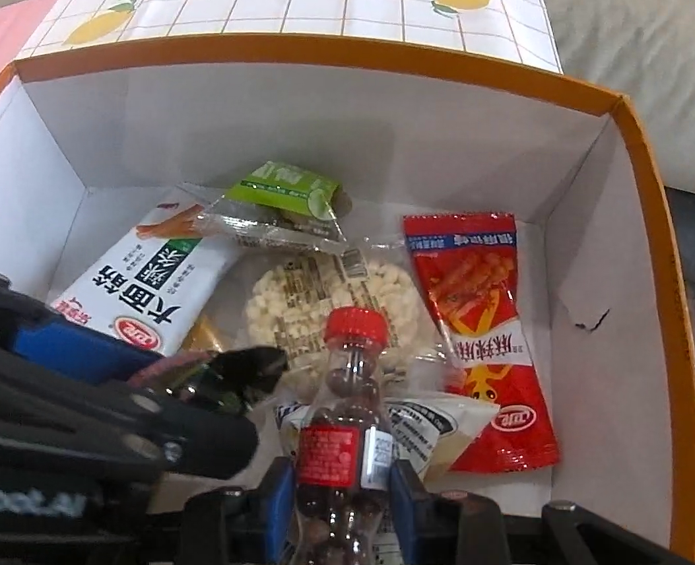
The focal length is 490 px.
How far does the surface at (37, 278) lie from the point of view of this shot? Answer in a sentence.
The surface at (37, 278) is at a depth of 24.5 centimetres.
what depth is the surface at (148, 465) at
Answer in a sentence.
The scene depth at the surface at (148, 465) is 7.2 centimetres.
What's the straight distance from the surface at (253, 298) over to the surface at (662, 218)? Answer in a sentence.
The estimated distance from the surface at (662, 218) to the surface at (253, 298) is 18.2 centimetres.
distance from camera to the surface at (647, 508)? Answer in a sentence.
The picture puts the surface at (647, 508) at a depth of 13.7 centimetres.
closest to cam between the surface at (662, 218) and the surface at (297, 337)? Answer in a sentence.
Of the surface at (662, 218) and the surface at (297, 337), the lower depth value goes to the surface at (662, 218).
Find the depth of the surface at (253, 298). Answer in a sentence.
The surface at (253, 298) sits 23.1 centimetres from the camera.
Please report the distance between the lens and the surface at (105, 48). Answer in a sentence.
The distance from the camera to the surface at (105, 48) is 18.9 centimetres.
